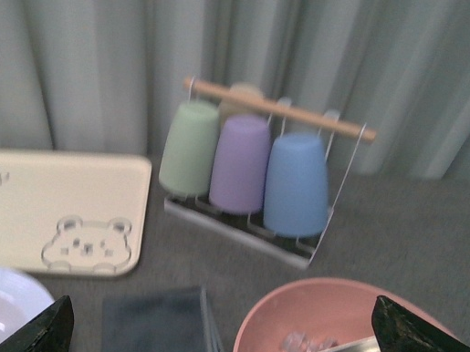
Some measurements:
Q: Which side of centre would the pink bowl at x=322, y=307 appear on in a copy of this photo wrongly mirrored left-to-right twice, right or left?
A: right
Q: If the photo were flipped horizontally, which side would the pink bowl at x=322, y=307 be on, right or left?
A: left
